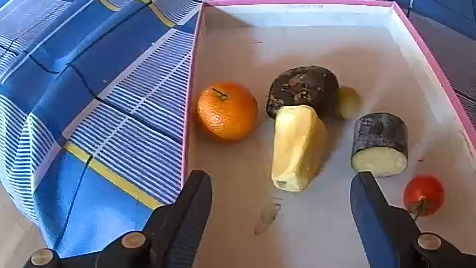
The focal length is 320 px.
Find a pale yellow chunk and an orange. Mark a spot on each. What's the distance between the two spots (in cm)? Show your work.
Pale yellow chunk: at (297, 146), depth ≈ 17.6 cm
Orange: at (226, 111), depth ≈ 19.1 cm
Difference across the image ≈ 4.6 cm
Depth difference = 19.1 − 17.6 = 1.5 cm
Distance = √(difference across the image² + depth difference²) = √(4.6² + 1.5²) = 4.8 cm
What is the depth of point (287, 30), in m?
0.30
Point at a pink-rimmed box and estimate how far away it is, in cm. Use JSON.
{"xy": [396, 68], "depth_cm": 27.5}
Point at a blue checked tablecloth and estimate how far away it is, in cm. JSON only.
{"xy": [82, 20], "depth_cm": 29.6}
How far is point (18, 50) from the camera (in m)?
0.27
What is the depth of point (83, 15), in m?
0.30
